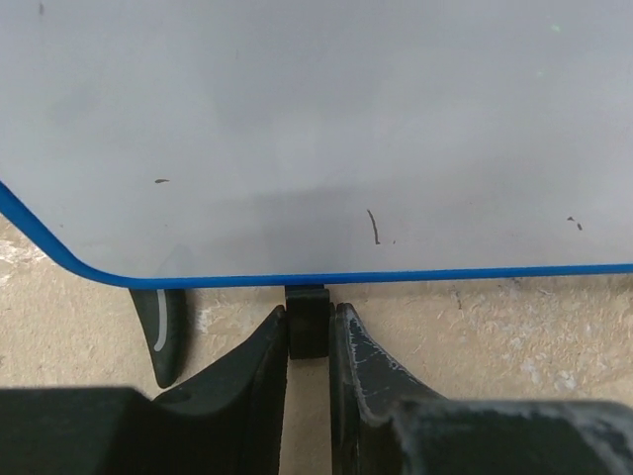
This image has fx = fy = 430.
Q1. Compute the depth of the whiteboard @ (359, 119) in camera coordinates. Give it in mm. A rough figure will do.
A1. 79 mm.

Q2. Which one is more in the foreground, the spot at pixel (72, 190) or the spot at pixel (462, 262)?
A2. The spot at pixel (72, 190).

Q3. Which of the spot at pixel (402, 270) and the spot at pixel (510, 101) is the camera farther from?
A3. The spot at pixel (402, 270).

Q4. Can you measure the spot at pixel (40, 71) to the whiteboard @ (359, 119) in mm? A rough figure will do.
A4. 54 mm.

